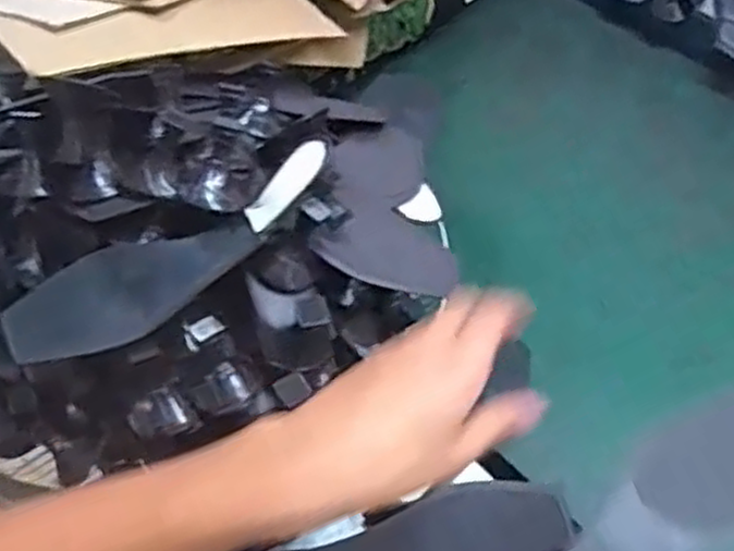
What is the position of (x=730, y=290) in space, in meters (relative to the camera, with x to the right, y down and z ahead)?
(0.351, 0.014, 0.773)

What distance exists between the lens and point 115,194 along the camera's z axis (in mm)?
577

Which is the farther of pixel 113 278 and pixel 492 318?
pixel 113 278

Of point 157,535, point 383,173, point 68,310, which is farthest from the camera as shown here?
point 383,173

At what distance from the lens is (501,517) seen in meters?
0.563

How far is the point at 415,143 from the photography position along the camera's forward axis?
75.2cm

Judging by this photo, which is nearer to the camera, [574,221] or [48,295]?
[48,295]

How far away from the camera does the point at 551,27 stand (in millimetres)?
980

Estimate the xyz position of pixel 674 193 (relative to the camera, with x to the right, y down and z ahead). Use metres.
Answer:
(0.319, -0.085, 0.837)

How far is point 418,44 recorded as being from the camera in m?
1.025

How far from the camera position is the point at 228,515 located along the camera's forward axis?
1.148 ft

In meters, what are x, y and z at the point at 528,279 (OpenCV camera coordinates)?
(0.146, 0.004, 0.731)

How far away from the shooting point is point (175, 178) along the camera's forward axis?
1.890 feet

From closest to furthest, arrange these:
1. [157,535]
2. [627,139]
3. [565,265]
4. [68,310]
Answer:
[157,535]
[68,310]
[565,265]
[627,139]

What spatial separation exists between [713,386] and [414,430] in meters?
0.431

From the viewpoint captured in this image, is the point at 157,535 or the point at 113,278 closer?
the point at 157,535

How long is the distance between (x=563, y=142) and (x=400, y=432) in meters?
0.565

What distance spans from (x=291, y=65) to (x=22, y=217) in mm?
370

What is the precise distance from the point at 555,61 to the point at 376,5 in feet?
0.706

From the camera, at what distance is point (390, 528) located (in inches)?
22.37

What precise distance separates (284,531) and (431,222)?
1.171ft

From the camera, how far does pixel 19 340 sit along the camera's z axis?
544 millimetres

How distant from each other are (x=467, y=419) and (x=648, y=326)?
1.322 feet
